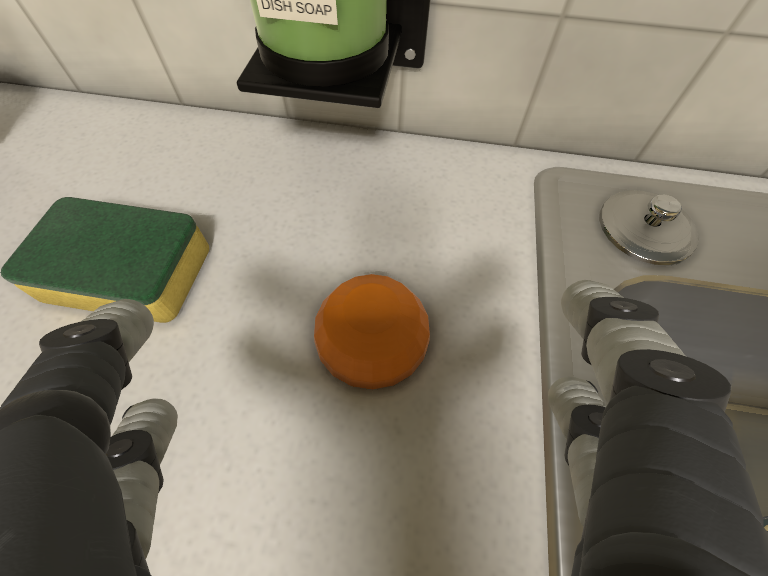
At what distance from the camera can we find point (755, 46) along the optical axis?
245mm

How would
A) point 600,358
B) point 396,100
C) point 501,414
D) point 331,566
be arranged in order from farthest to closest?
point 396,100 > point 501,414 > point 331,566 > point 600,358

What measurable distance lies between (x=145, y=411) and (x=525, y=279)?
22.8 cm

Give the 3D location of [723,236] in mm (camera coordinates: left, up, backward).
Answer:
(-248, 38, -286)

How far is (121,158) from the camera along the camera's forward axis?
32.0 cm

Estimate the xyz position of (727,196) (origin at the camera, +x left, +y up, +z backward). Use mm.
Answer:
(-268, 71, -305)

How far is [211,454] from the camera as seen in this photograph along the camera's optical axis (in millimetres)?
207

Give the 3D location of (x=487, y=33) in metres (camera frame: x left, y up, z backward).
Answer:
(-0.070, 0.172, -0.265)

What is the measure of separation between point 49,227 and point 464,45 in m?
0.296

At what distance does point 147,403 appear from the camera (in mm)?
131

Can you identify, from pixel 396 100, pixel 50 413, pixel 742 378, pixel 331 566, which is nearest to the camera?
pixel 50 413

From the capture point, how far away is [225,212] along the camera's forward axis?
0.293 meters

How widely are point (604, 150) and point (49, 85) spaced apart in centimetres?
50.0

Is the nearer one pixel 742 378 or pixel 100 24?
pixel 100 24

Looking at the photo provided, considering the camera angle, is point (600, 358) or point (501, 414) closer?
point (600, 358)

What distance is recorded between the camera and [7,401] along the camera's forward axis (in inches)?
2.86

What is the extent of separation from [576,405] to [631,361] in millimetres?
56

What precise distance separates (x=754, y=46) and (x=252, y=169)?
0.351m

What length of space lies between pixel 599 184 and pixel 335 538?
307mm

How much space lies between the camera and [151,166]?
1.038 ft

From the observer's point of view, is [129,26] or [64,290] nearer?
[64,290]

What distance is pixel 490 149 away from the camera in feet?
1.095

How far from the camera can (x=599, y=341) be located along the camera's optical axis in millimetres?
95
